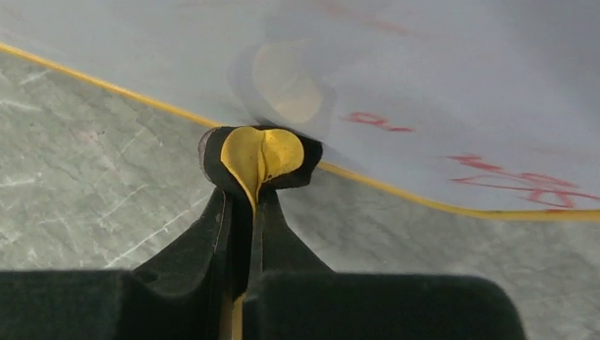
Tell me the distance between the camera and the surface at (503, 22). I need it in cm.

15.7

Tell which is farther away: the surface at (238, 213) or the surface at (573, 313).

surface at (573, 313)

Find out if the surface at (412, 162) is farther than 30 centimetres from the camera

no

